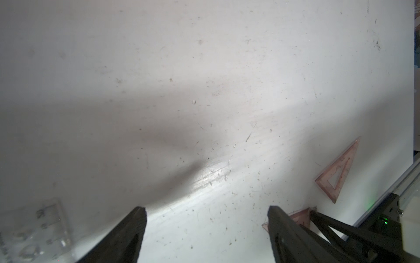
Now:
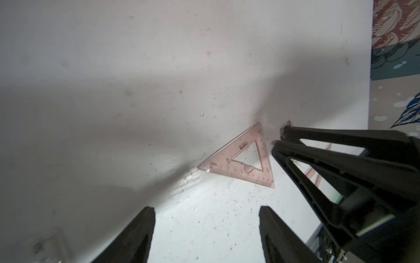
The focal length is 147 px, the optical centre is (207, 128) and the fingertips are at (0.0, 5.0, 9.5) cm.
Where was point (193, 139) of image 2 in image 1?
[185, 127]
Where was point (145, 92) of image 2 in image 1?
[136, 79]
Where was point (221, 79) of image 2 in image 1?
[214, 67]
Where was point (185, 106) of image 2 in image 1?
[175, 94]
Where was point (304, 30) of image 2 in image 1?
[315, 12]
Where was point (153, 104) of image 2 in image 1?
[143, 91]
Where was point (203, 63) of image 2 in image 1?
[195, 52]
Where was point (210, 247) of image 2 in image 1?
[207, 238]
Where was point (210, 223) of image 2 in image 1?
[205, 213]
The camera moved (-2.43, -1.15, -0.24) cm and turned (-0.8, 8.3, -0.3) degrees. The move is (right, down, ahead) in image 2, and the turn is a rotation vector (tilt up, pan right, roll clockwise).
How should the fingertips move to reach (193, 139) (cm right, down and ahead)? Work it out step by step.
In image 1: (185, 127)
Lens distortion: small
Without the rotation = (185, 127) rotated by (0.8, -8.3, 0.3) degrees = (163, 125)
Disparity in x = 163 − 193 = -30 px
Pixels from centre = 163 − 207 = -44 px
Depth = (focal length × move right − pixels from centre × move ahead) / disparity = (147 × (-2.43) − (-44) × (-0.24)) / (-30) = (-357.21 − 10.56) / (-30) = -367.77 / (-30) = 12.3 cm
Right of the camera = (x − centre x) × depth / focal length = (193 − 207) × 12.3 / 147 = -1.2 cm
Down from the camera = (y − centre y) × depth / focal length = (139 − 128) × 12.3 / 147 = 0.9 cm
From the fingertips = (right, down, depth) − fingertips = (-1.2, 0.9, 12.3) − (0.0, 5.0, 9.5) = (-1.2, -4.1, 2.8) cm
Is that point where the fingertips would close? no
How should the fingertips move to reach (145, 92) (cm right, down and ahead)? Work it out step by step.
In image 1: (136, 79)
Lens distortion: small
Without the rotation = (136, 79) rotated by (0.8, -8.3, 0.3) degrees = (107, 72)
Disparity in x = 107 − 145 = -38 px
Pixels from centre = 107 − 207 = -100 px
Depth = (focal length × move right − pixels from centre × move ahead) / disparity = (147 × (-2.43) − (-100) × (-0.24)) / (-38) = (-357.21 − 24) / (-38) = -381.21 / (-38) = 10.0 cm
Right of the camera ≈ -4.2 cm
Down from the camera ≈ -2.3 cm
From the fingertips = (right, down, depth) − fingertips = (-4.2, -2.3, 10.0) − (0.0, 5.0, 9.5) = (-4.2, -7.3, 0.5) cm
Is that point where the fingertips would close? no
